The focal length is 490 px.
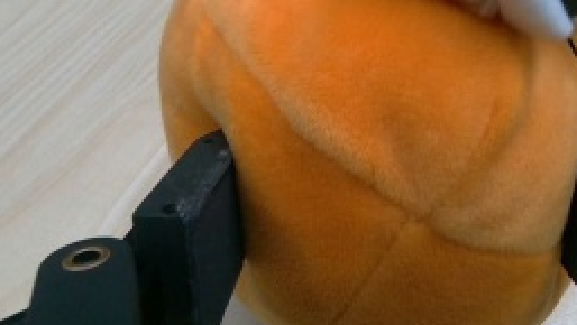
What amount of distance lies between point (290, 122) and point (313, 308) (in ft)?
0.10

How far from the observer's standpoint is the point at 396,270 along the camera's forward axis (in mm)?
74

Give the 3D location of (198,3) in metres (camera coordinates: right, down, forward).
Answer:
(-0.015, -0.028, 0.086)

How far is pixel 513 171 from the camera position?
6.7 cm

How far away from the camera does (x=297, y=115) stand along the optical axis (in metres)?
0.07

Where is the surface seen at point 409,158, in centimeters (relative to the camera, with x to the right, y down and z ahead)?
(1.7, -0.1, 6.7)

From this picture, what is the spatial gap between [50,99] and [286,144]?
0.20 m

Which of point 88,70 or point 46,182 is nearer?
point 46,182

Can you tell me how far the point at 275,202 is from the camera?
3.08 inches

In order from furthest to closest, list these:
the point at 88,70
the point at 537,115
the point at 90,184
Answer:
the point at 88,70 → the point at 90,184 → the point at 537,115

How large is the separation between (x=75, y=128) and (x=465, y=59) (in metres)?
0.20

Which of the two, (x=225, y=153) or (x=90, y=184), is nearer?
(x=225, y=153)

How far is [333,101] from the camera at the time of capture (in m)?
0.07

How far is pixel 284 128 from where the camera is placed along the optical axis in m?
0.07

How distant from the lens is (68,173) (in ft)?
0.68

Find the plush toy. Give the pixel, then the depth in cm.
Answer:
(385,115), 6.7 cm

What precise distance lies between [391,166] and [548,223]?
28mm

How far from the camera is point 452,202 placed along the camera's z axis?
0.223 ft
